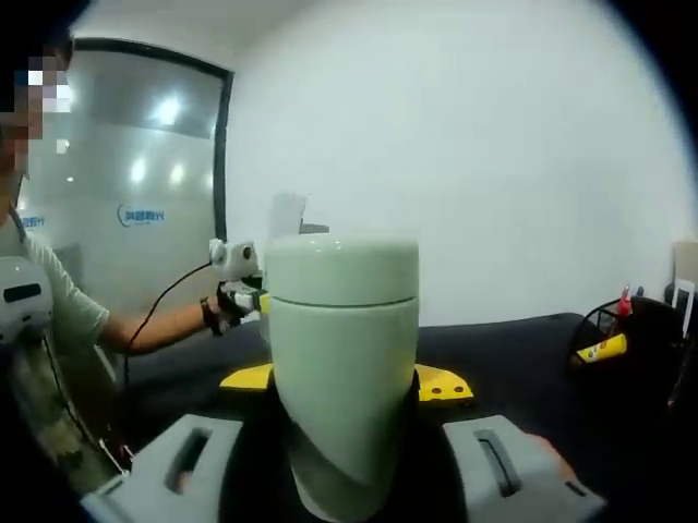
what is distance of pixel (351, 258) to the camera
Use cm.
6.4 cm
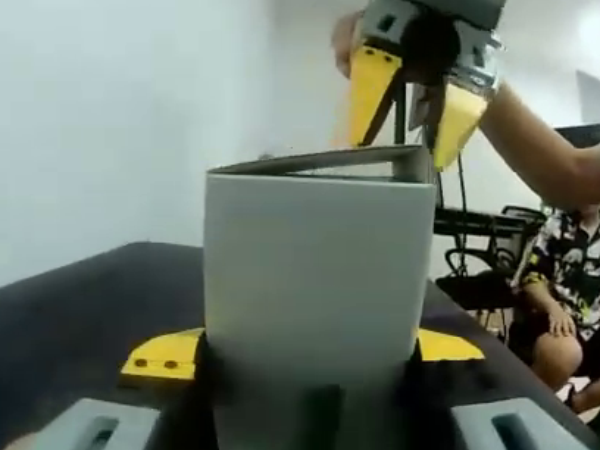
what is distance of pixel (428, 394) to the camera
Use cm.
6.7 cm
